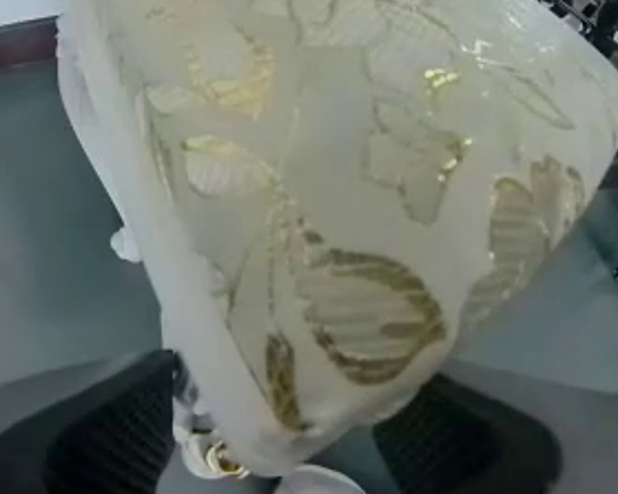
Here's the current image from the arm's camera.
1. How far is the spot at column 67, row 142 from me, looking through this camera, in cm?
~50.2 cm
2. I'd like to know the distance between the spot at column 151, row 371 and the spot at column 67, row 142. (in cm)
~62.4 cm
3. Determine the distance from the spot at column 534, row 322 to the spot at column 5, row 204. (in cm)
~101.5 cm
